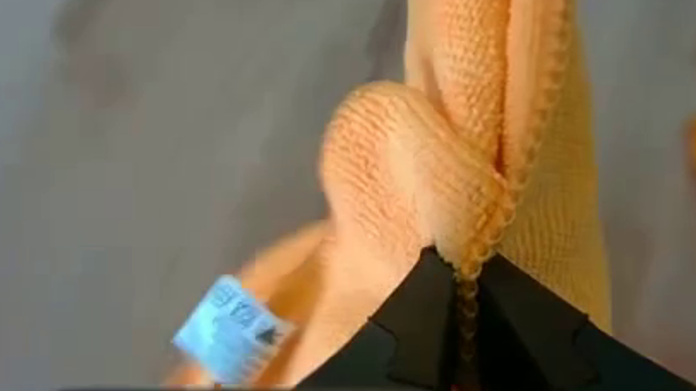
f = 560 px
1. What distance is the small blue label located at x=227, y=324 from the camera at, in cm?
~14.4 cm
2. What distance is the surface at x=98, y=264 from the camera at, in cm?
~20.7 cm
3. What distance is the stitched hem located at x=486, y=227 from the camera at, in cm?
~9.7 cm
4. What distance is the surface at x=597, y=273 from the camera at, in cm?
~12.2 cm
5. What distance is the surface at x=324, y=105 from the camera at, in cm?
~22.7 cm
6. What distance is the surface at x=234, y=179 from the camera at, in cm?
~21.8 cm
